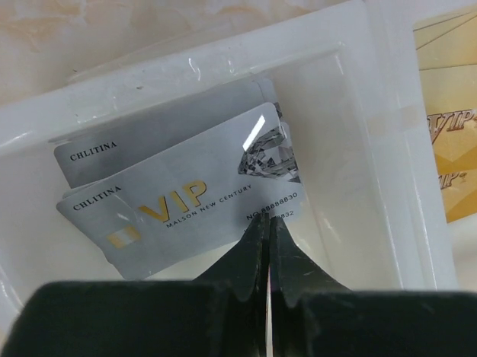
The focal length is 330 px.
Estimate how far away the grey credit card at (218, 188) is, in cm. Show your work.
Actual span ≈ 8.7 cm
Edge pixels: (96, 244), (293, 154)
Span in the image = √((293 - 96)² + (244 - 154)²) = 217 px
Distance = focal length · actual span / span in the image = 330 · 8.7 / 217 = 13.2 cm
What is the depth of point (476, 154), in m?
0.173
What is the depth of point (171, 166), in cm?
12.8
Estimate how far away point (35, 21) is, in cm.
13.7
